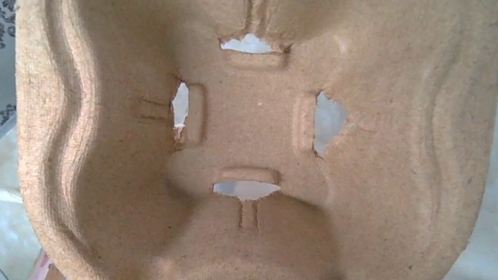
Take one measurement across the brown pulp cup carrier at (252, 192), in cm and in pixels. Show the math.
Real size ~ 10.1 cm
Opposite edges: (22, 192), (483, 192)
Apparent size = 483 - 22 = 461 px
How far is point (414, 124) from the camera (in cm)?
8.5
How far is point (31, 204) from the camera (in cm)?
8.3
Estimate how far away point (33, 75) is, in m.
0.08
